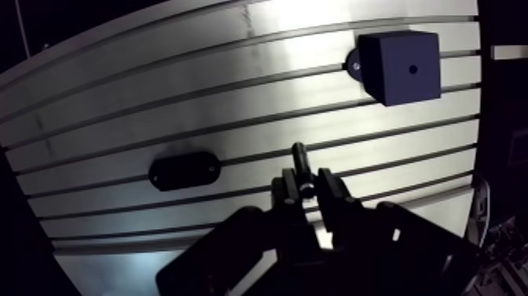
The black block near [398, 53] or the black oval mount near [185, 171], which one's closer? the black block
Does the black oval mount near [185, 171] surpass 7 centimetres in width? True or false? false
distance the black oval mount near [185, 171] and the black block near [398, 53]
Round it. 12 inches
